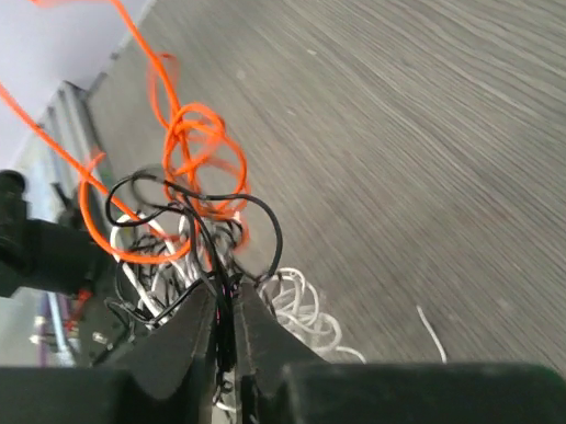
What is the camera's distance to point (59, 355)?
43.8cm

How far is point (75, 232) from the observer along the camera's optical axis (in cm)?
41.8

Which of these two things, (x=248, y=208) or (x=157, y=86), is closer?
(x=248, y=208)

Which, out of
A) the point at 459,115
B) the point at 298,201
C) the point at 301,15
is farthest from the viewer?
the point at 301,15

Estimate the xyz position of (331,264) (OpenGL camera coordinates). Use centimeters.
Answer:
(2.7, -3.1, -27.9)

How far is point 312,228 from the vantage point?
29.6cm

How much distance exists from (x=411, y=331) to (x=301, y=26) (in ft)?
0.76

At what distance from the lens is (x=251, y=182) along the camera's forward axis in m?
0.34

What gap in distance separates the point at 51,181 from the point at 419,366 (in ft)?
1.99

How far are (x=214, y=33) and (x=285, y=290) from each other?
257 millimetres

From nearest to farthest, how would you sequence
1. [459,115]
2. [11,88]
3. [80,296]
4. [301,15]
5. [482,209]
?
[482,209]
[459,115]
[301,15]
[80,296]
[11,88]

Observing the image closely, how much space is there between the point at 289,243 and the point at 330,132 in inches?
2.97

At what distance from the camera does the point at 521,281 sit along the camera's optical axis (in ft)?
0.71

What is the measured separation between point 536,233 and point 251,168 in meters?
0.19

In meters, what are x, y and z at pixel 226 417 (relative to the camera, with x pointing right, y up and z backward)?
(-0.036, -0.131, -0.292)

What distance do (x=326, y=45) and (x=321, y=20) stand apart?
23 millimetres

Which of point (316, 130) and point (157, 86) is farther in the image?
point (157, 86)

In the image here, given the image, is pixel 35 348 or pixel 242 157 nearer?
pixel 242 157

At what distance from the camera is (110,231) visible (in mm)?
438

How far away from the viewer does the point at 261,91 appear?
363 millimetres

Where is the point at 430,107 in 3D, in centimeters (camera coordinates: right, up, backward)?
(7.9, 5.6, -26.9)

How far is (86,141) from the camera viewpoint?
53.5cm

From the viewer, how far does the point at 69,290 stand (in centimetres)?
41.2
